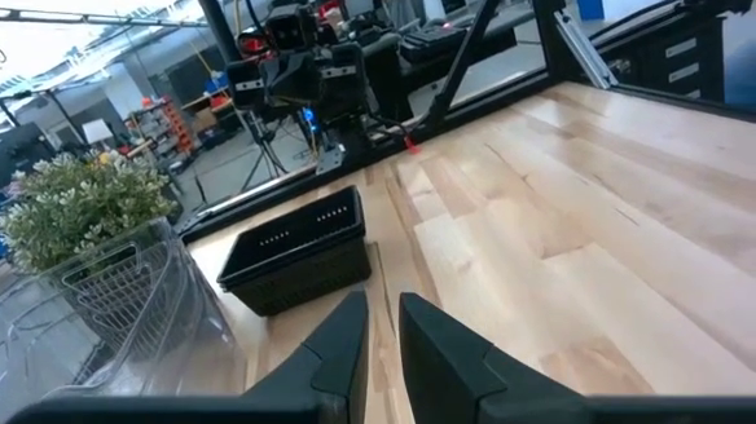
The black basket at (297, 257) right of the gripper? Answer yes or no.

no

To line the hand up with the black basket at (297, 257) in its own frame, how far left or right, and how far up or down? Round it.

6 cm left / 10 cm down

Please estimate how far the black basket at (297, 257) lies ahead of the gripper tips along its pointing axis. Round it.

~28 cm

